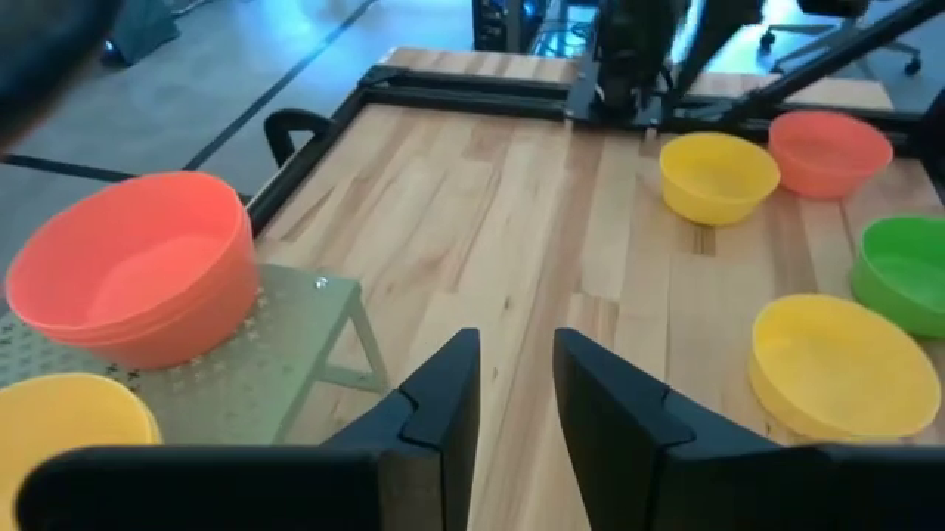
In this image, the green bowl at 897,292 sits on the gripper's right.
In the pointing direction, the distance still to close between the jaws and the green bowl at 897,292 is 269 millimeters.
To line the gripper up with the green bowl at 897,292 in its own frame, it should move 340 millimeters right and 97 millimeters down.
